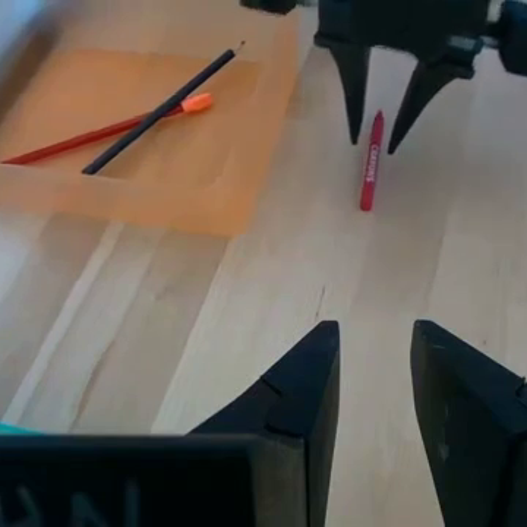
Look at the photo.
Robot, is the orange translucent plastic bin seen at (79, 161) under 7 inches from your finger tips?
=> No
